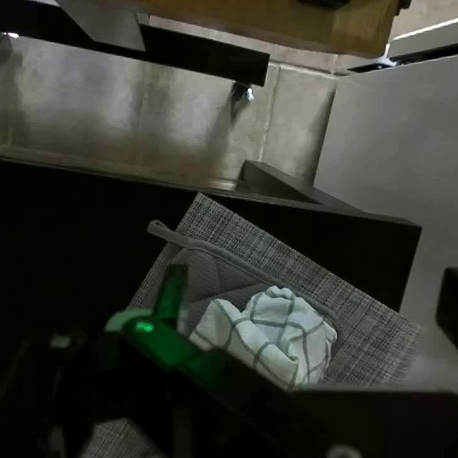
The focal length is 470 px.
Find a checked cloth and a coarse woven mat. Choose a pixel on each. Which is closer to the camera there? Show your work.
Checked cloth: at (284, 338), depth ≈ 41.9 cm
Coarse woven mat: at (252, 244), depth ≈ 47.0 cm
Depths: 41.9 < 47.0
Closer: checked cloth
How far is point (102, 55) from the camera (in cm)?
109.1
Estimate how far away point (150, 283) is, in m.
0.465
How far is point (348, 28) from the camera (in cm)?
44.5
